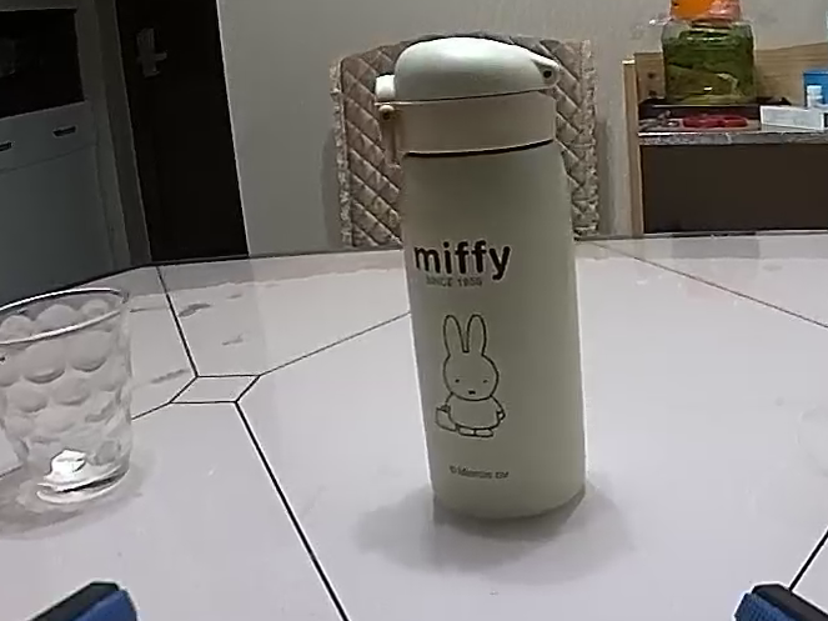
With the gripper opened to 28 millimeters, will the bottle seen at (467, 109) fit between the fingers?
no
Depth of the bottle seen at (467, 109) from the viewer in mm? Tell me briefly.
The bottle seen at (467, 109) appears at a camera distance of 325 millimeters.
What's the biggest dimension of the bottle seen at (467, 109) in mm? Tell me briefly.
Tip to tip, the bottle seen at (467, 109) measures about 189 millimeters.
